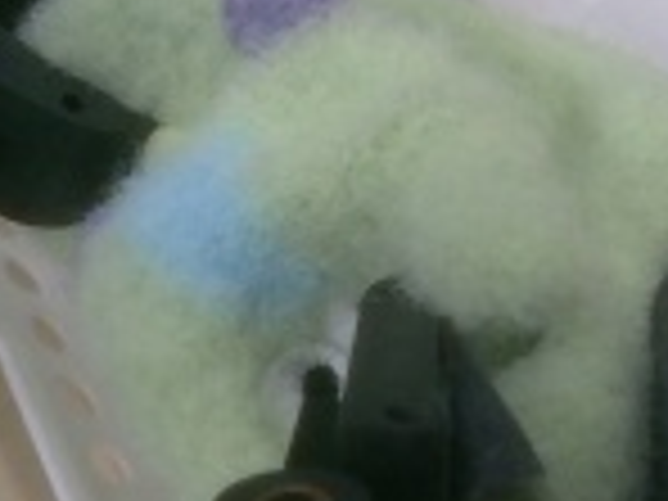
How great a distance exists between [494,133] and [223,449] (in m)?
0.040

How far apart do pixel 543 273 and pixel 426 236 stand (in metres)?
0.011

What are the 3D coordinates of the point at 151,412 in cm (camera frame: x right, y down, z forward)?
(-1.8, 1.6, 10.0)

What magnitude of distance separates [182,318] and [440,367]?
30 mm

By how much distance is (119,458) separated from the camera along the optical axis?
0.607 ft

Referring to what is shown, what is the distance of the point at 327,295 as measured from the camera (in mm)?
92

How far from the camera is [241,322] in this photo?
0.315ft

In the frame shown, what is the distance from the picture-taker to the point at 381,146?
0.297 feet

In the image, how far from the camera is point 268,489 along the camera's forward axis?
6.8 centimetres

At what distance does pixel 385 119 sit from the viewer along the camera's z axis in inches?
3.60

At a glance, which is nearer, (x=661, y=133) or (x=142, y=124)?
(x=661, y=133)

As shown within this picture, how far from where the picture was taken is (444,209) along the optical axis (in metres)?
0.087

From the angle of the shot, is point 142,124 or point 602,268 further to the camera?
point 142,124

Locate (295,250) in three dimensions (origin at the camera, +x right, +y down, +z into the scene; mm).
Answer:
(-3, 0, 93)

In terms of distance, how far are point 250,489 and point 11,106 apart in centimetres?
6.3

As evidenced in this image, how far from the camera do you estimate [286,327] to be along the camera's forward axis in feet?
0.309

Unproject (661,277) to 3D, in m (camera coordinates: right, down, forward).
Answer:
(0.029, 0.002, 0.085)

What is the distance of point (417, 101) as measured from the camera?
91 millimetres

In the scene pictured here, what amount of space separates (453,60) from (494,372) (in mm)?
30
